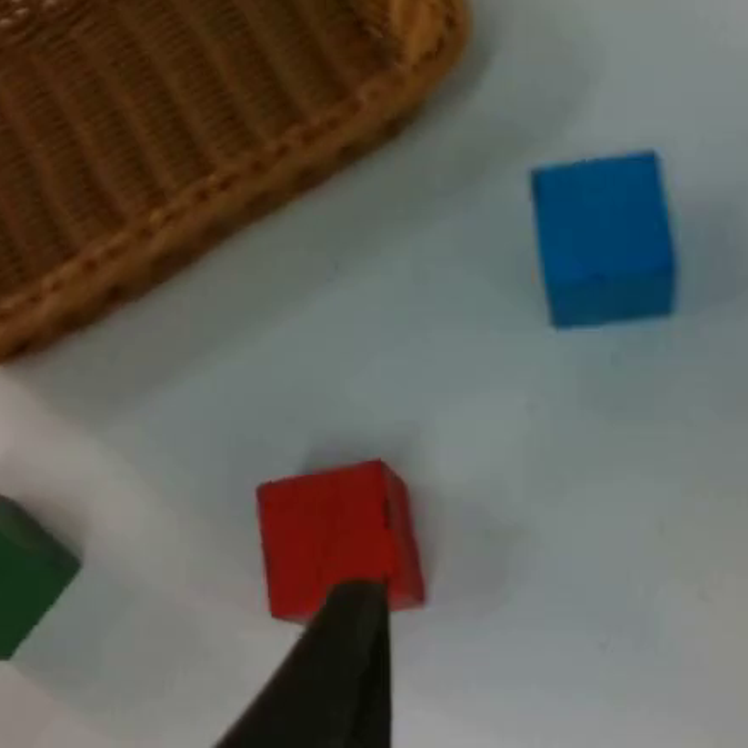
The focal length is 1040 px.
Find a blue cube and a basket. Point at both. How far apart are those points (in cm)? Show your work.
Blue cube: pixel (600, 210), depth ≈ 39.1 cm
Basket: pixel (111, 94), depth ≈ 49.1 cm
Offset in the image plane ≈ 22.4 cm
Depth offset = 49.1 - 39.1 = 10.0 cm
Total distance = √(offset in the image plane² + depth offset²) = √(22.4² + 10.0²) = 24.5 cm
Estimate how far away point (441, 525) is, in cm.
41.5
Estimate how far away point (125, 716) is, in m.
0.413
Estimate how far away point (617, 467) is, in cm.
41.1
